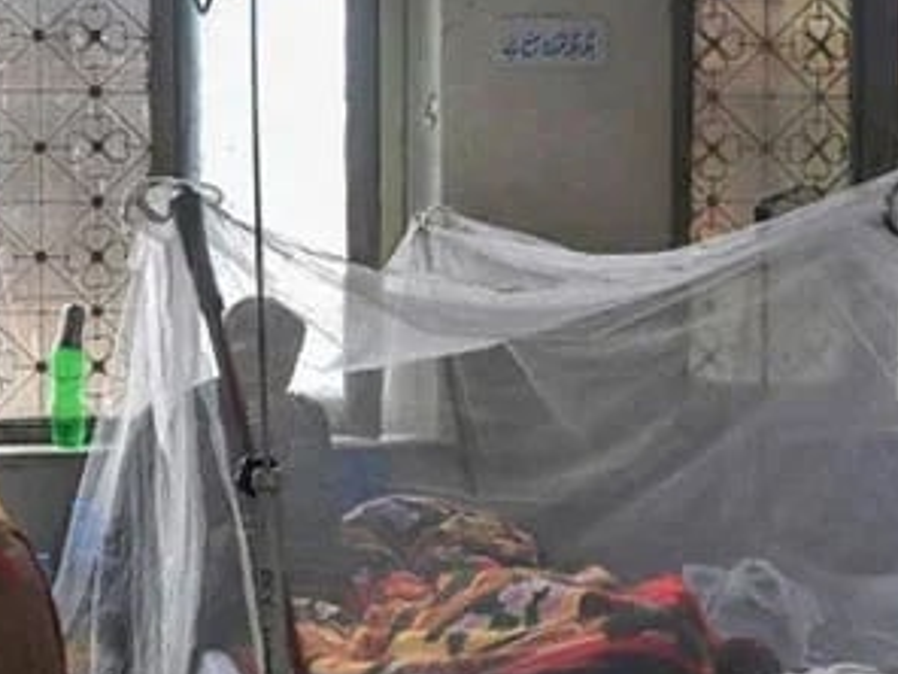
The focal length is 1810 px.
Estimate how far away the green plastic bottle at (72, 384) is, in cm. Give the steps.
Endpoints: (70, 303), (70, 449)
Actual size: about 32.8 cm
Size in pixels = 449 - 303 = 146 px
Distance from the camera = focal length * actual size / size in pixels = 1810 * 32.8 / 146 = 406.6 cm
